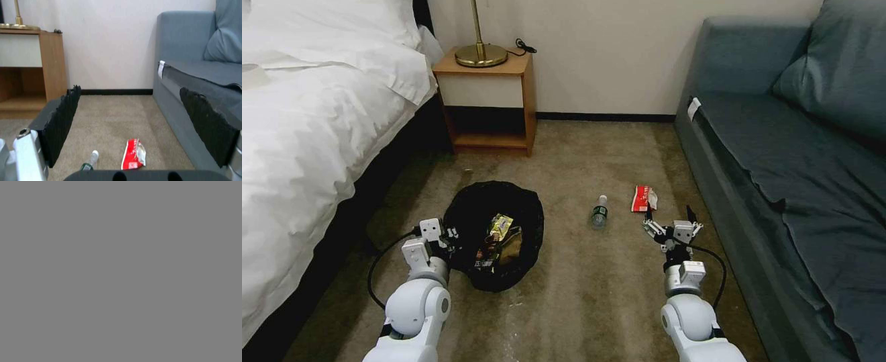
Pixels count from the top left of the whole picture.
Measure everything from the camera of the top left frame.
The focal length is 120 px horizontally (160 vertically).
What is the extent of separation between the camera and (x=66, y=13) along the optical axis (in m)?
1.087

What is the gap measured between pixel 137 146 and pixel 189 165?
24.3 cm

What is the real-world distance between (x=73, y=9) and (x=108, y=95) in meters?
0.667

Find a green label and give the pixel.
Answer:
[86,167]

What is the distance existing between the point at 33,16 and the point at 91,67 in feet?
1.959

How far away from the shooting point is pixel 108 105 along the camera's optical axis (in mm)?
1046

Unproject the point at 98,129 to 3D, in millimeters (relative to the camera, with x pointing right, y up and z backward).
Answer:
(-145, -185, -773)

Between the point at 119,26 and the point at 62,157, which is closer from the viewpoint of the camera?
the point at 62,157

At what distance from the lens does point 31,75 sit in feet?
3.549

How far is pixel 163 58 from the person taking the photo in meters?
1.022

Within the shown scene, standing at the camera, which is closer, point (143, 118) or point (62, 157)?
point (62, 157)

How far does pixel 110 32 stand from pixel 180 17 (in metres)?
0.591

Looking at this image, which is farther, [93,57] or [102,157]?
[93,57]

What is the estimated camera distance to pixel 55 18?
109.1cm

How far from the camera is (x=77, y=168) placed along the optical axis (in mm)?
536

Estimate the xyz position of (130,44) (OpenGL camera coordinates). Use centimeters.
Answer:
(8.0, 32.4, -115.4)

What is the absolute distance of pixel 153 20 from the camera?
3.658ft

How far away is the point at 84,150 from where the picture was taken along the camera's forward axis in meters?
0.620

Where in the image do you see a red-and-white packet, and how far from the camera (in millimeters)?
(133, 157), 568 millimeters
